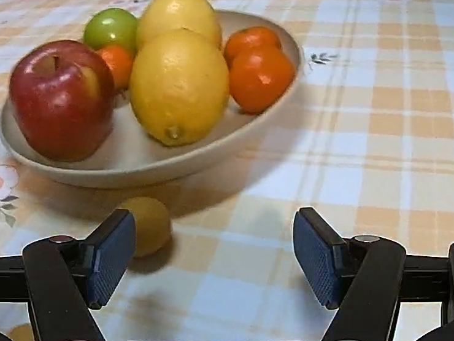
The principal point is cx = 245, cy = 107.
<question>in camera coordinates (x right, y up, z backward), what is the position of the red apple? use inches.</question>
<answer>-3.0, 0.4, -8.8</answer>
